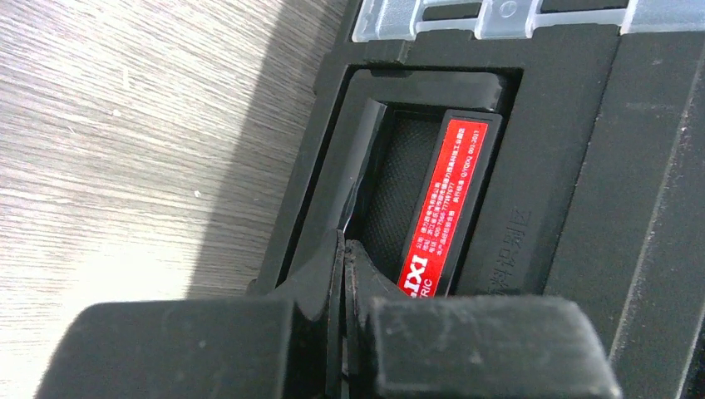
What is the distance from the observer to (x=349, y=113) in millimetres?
196

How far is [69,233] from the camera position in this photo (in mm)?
171

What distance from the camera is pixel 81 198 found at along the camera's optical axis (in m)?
0.172

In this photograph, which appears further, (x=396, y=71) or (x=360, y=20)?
(x=360, y=20)

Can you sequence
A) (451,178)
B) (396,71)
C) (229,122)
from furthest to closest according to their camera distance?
(229,122) → (396,71) → (451,178)

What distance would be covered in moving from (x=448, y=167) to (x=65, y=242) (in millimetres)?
184

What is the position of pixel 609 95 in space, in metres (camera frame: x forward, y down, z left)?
(0.123, -0.036, -0.090)

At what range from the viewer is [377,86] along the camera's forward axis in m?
0.192

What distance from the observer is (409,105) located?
179mm

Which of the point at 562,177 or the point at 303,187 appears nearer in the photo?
the point at 562,177

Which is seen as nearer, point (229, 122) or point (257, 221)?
point (229, 122)

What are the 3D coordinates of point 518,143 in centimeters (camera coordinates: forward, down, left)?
(14.2, -2.3, -6.6)

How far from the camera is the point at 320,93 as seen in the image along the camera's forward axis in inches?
8.66

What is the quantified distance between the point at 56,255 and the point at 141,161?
59mm

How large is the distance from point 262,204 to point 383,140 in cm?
9.2

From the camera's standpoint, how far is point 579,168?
0.412 ft

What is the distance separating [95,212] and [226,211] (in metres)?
0.066

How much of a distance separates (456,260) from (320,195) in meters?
0.080

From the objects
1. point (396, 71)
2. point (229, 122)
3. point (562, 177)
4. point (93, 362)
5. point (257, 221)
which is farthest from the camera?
point (257, 221)

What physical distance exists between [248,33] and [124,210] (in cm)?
11.9

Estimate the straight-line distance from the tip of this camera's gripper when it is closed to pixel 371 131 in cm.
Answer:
6.5

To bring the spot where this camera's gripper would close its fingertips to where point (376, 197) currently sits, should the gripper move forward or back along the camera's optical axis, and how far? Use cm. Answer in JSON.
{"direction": "forward", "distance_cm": 3.6}

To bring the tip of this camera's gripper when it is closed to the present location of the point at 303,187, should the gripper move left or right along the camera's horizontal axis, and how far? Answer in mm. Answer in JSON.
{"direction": "left", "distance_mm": 25}

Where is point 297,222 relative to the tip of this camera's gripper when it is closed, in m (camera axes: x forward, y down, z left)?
(0.056, -0.006, 0.028)

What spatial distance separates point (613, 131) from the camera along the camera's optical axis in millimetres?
121

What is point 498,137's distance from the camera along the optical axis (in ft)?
0.493

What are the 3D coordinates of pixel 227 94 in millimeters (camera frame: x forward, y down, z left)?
(206, -61, 72)
